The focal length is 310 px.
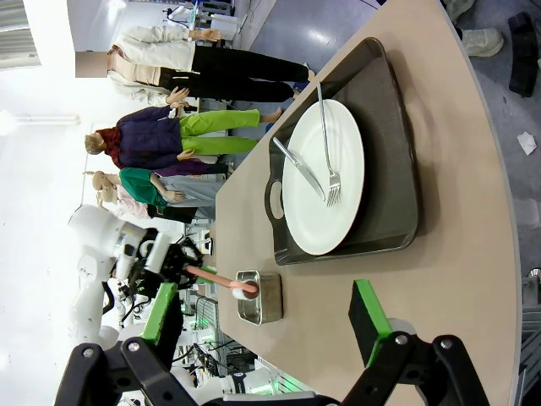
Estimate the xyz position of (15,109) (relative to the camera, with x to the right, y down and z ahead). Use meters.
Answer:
(-4.022, -1.552, 3.441)

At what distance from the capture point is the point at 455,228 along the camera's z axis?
28.4cm

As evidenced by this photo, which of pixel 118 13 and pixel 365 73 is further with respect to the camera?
pixel 118 13

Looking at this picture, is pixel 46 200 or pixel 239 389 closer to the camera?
pixel 239 389

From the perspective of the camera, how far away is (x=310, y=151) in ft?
1.799

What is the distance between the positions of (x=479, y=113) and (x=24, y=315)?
4921 millimetres

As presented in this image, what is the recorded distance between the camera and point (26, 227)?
3.394 metres

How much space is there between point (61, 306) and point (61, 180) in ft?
5.936

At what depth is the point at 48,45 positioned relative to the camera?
2.631 metres

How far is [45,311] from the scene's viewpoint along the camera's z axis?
326.3 cm

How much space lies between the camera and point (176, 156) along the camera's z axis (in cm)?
248.0

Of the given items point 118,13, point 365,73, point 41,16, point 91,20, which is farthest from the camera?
point 118,13

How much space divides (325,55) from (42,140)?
4.283 meters

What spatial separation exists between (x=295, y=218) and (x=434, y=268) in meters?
0.313

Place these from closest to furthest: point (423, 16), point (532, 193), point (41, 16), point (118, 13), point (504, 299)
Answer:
point (504, 299), point (423, 16), point (532, 193), point (41, 16), point (118, 13)

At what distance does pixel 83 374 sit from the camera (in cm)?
7.4

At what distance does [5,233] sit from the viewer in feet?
10.561

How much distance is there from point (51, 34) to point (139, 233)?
3.620 metres

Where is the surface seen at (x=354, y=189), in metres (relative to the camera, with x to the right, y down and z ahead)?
(0.118, -0.026, 0.423)

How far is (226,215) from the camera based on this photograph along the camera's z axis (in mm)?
1169

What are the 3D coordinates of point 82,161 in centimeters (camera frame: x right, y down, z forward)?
(-281.5, -68.8, 395.6)

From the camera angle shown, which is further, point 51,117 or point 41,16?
point 51,117

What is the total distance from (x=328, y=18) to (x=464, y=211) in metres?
2.144
